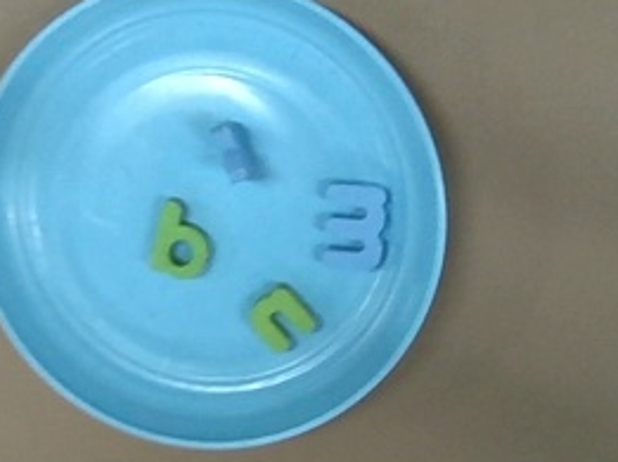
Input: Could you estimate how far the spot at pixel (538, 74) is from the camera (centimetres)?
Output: About 37.7 centimetres
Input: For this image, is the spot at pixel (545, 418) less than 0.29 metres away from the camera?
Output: No
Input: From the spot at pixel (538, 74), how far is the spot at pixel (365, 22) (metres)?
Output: About 0.071 metres
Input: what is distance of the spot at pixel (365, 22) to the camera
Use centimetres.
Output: About 37.6 centimetres
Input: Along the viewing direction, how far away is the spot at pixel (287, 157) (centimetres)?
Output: About 38.6 centimetres
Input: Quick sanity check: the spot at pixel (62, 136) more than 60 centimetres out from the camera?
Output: No
